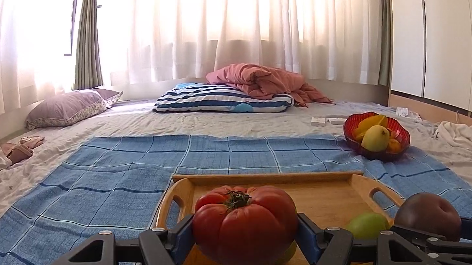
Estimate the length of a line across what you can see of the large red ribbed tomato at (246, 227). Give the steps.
Actual size ≈ 5.7 cm
Edges: (192, 227), (297, 227)
Size in pixels = 297 − 192 = 105 px
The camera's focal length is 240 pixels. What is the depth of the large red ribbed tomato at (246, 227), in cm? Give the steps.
Depth = focal length × actual size / size in pixels = 240 × 5.7 / 105 = 13.0 cm
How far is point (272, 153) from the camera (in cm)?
61.2
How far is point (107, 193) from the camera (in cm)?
39.0
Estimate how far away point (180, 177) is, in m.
0.427
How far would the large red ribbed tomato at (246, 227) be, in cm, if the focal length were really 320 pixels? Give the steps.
Depth = focal length × actual size / size in pixels = 320 × 5.7 / 105 = 17.4 cm
